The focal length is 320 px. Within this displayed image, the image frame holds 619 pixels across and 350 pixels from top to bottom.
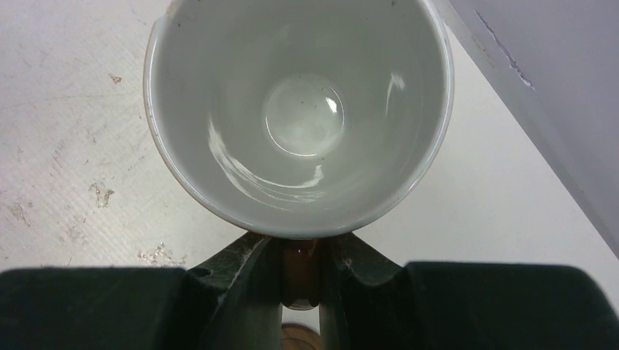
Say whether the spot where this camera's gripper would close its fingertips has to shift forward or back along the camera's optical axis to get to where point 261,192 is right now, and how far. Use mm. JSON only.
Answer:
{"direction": "back", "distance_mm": 46}

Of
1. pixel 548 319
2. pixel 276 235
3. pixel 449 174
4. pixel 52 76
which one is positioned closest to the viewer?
pixel 548 319

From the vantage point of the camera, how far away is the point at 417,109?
9.4 cm

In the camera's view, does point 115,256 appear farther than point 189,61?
Yes

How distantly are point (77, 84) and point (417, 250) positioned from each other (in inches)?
13.02

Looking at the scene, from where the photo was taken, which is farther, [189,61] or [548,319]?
[189,61]

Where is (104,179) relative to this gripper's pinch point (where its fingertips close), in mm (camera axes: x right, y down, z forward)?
(-160, -14, 104)

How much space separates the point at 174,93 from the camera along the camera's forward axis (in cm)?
8.8

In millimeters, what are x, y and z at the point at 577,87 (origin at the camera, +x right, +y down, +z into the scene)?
(258, -83, 299)

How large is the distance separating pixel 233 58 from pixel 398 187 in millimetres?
66

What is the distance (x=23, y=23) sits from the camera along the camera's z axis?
0.24 meters

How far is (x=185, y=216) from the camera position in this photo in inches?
10.46

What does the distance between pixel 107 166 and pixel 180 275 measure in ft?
0.88

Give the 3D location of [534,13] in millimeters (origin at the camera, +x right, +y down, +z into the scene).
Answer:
(206, -146, 283)

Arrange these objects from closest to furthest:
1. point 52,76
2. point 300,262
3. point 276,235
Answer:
point 276,235
point 300,262
point 52,76

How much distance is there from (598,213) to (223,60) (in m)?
0.46

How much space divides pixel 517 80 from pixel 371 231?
230 millimetres

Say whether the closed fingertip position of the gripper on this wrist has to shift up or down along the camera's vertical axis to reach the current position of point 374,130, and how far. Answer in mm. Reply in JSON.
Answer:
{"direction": "up", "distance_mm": 33}

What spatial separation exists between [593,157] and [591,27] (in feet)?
0.49

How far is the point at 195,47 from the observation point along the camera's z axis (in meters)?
0.09

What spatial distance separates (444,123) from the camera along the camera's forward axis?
0.09 metres

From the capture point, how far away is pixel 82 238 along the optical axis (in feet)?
0.82

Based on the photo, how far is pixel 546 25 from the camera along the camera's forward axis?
28.2 cm

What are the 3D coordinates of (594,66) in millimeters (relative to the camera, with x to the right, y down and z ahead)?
(251, -94, 274)

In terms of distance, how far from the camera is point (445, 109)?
85 millimetres

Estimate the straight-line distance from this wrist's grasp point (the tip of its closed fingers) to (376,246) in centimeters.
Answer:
17.2

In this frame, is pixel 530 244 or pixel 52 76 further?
pixel 530 244
